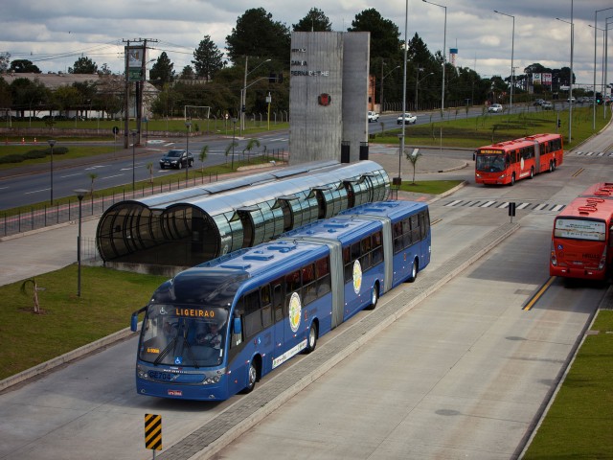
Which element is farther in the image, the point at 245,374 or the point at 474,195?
the point at 474,195

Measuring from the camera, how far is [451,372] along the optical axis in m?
27.5

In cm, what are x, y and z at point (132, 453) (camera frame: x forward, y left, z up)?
(2061, 373, -480)

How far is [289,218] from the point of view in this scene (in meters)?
45.9

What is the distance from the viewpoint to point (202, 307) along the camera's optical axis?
2345 cm

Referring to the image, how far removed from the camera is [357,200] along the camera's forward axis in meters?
55.2

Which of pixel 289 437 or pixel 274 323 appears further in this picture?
pixel 274 323

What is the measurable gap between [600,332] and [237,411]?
14.8 metres

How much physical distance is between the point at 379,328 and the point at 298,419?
963cm

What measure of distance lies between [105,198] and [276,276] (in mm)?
39607

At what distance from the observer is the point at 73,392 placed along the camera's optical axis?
25359 millimetres

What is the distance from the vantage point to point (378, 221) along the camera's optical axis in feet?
120

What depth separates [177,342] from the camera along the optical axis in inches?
923

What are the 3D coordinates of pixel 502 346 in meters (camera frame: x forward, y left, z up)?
(30.77, -6.27, -3.73)

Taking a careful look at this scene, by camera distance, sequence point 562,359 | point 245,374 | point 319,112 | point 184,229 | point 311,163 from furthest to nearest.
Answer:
point 319,112, point 311,163, point 184,229, point 562,359, point 245,374

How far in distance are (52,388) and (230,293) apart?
586 centimetres

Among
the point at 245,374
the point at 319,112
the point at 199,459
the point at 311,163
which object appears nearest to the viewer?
the point at 199,459

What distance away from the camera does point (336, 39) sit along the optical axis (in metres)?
78.3

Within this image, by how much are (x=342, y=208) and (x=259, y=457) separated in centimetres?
3296

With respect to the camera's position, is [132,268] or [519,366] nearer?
[519,366]

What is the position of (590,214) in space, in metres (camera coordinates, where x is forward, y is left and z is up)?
(40.09, -11.85, 0.66)

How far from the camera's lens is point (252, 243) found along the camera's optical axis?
4234cm

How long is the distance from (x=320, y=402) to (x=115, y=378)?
621 centimetres
